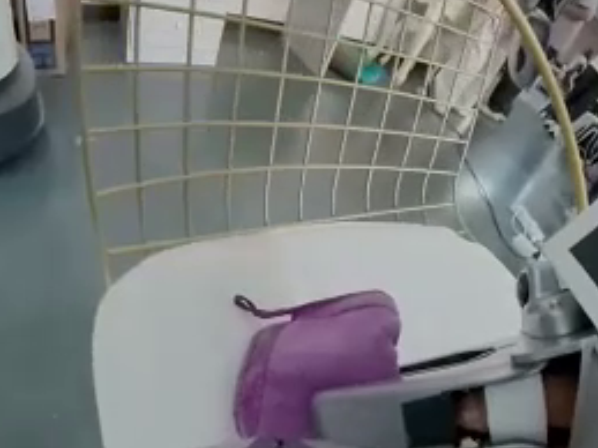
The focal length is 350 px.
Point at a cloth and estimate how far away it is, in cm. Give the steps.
Pixel: (317, 361)
Edges: (243, 366), (398, 366)
Span in the image = 398 - 243 = 155 px
True span ≈ 8.5 cm
Distance from the camera = focal length · true span / span in the image = 350 · 8.5 / 155 = 19.2 cm
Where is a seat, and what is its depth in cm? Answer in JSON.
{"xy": [199, 336], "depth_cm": 21.0}
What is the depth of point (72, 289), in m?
0.671
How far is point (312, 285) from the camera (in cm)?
28.1
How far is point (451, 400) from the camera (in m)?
0.112
